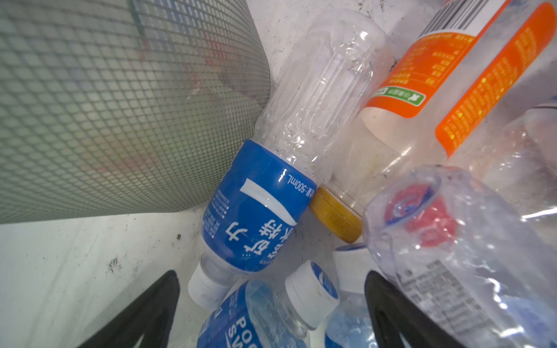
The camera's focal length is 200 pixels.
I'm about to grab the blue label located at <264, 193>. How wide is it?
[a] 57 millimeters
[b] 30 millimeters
[a] 57 millimeters
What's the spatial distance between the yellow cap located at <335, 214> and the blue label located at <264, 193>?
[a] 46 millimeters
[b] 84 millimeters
[a] 46 millimeters
